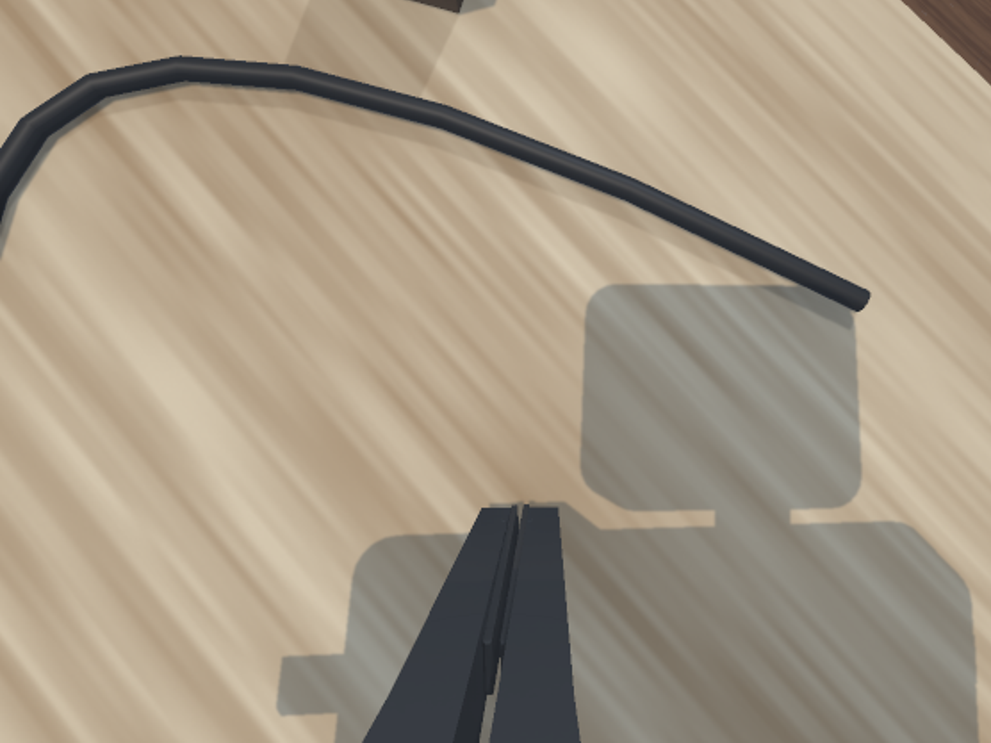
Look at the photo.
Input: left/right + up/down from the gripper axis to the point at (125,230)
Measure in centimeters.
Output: It needs 8.2 centimeters to the left and 5.6 centimeters up.
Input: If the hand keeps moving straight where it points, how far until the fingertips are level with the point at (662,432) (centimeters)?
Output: 0.9 centimeters forward.
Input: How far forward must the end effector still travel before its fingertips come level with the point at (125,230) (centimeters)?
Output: Around 1.5 centimeters forward.
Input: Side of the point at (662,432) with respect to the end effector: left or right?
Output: Pretty sure it's right.
